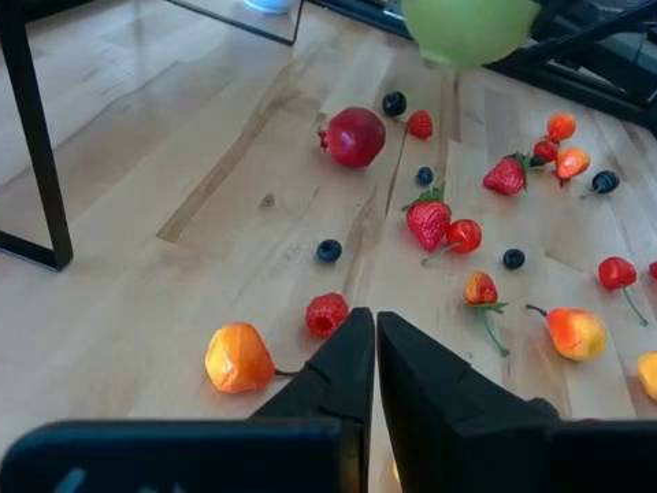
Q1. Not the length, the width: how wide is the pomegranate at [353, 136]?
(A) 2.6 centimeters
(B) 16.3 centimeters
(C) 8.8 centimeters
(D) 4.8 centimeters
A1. D

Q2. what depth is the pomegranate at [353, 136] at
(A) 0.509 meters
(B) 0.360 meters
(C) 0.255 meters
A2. B

